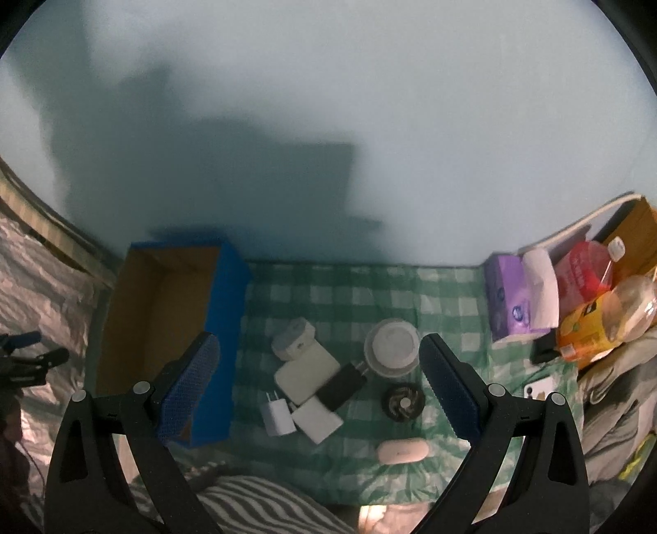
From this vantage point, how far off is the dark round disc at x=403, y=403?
The dark round disc at x=403, y=403 sits about 30.1 cm away.
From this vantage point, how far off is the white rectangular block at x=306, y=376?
The white rectangular block at x=306, y=376 sits about 33.9 cm away.
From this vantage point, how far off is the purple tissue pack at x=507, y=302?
The purple tissue pack at x=507, y=302 sits about 30.2 cm away.
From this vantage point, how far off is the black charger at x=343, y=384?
The black charger at x=343, y=384 sits about 32.0 cm away.
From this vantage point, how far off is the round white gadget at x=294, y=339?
The round white gadget at x=294, y=339 sits about 34.7 cm away.
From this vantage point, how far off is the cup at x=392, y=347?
The cup at x=392, y=347 sits about 29.5 cm away.
